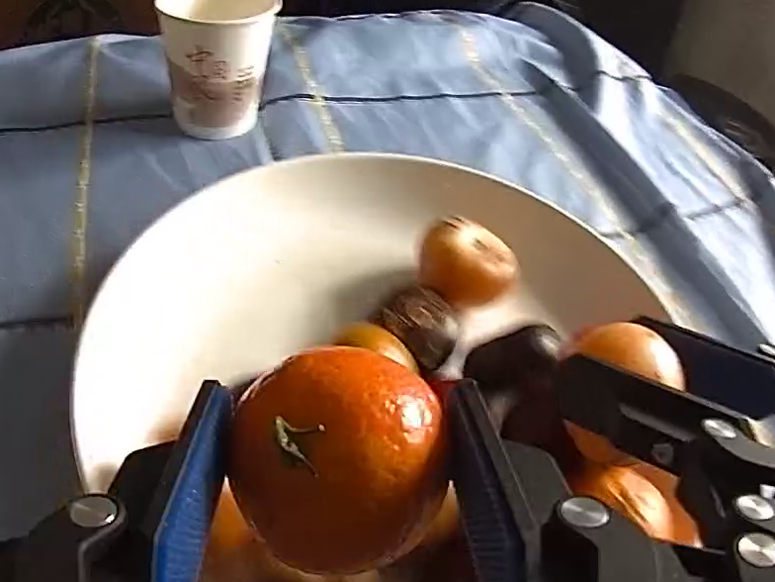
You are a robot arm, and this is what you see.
**Question:** To make the small orange fruit located at (336, 436) as far from the camera as the paper cup located at (215, 26), which way would the small orange fruit located at (336, 436) need to move, away from the camera or toward the camera?
**Answer:** Away from the camera.

**Question:** A crop window starts centred on the image; to move it farther from the white bowl located at (265, 262), should it slide right or left?
**Answer:** Right.

**Question:** Which side of the small orange fruit located at (336, 436), right or left from the camera's view, can a gripper come in from sideways with no risk of bumping the paper cup located at (215, 26)?
**Answer:** Right.

**Question:** If the camera faces along -z, as in OpenGL, which would have the smaller z coordinate, the small orange fruit located at (336, 436) or the paper cup located at (215, 26)?
**Answer:** The paper cup.

**Question:** Does the white bowl located at (265, 262) come after or before the image centre in a right-to-left scan?
**Answer:** After.

